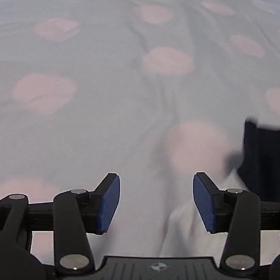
From the lens, the point at (29,121) is about 0.274 m away.
The bed at (118,11) is at a depth of 0.451 m.
In camera coordinates, the point at (181,223) has a depth of 0.230 m.
A string stretched from the point at (154,201) to the bed at (118,11) would measure 0.347 m.
The lilac bedspread at (95,19) appears at a camera distance of 0.421 m.
The z-distance from the camera to the point at (154,201) is 0.242 m.
Out of the point at (107,159) and the point at (231,141), closest to the camera is the point at (107,159).
The z-distance from the camera to the point at (180,157) is 0.277 m.
